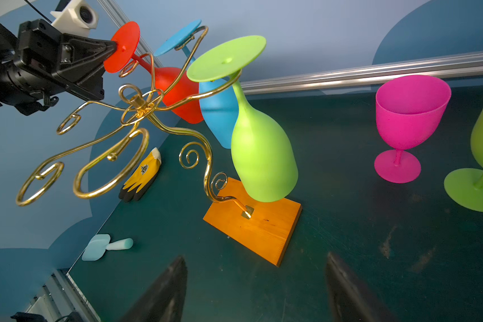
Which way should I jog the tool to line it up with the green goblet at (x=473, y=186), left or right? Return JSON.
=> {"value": "right"}
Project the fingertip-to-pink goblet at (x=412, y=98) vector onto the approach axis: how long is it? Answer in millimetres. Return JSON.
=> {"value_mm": 248}
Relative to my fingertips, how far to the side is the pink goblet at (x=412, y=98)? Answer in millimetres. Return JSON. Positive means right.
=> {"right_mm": 263}
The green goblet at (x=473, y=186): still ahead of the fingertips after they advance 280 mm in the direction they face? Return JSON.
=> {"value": false}
